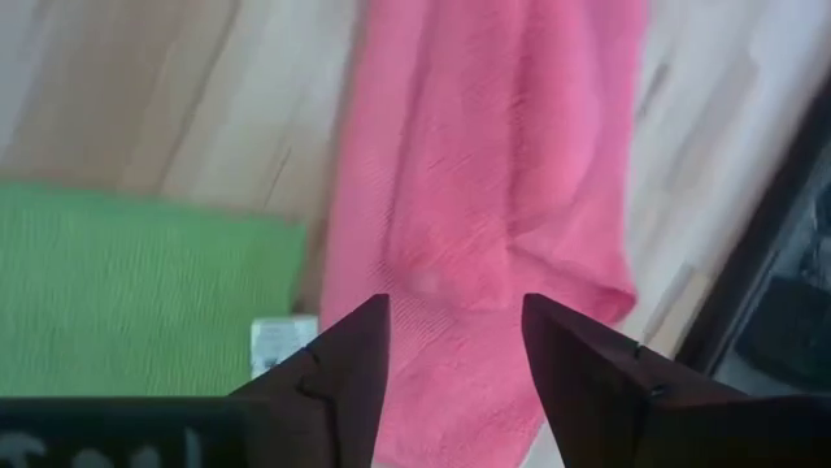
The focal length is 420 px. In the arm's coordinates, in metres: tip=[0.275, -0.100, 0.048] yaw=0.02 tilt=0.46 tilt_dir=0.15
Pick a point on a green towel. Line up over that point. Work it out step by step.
Green towel: at (130, 286)
Where the gripper would land: (376, 242)
Error right in the image ~ -0.081 m
Error up in the image ~ -0.001 m
Image right, in the arm's axes = (cos(yaw), sin(yaw)) = (cos(0.02), sin(0.02)) = (1.000, 0.020)
Image up, in the arm's axes = (-sin(yaw), cos(yaw)) = (-0.020, 1.000)
Move = error right * image right + error up * image up = -0.081 * (1.000, 0.020) + (-0.001) * (-0.020, 1.000) = (-0.081, -0.003) m
New position = tip + move = (0.275, -0.100) + (-0.081, -0.003) = (0.194, -0.103) m
Length of the move = sqrt((-0.081)**2 + (-0.003)**2) = 0.081 m
Lined up already (within 0.02 m)? 0.081 >= 0.02, so no
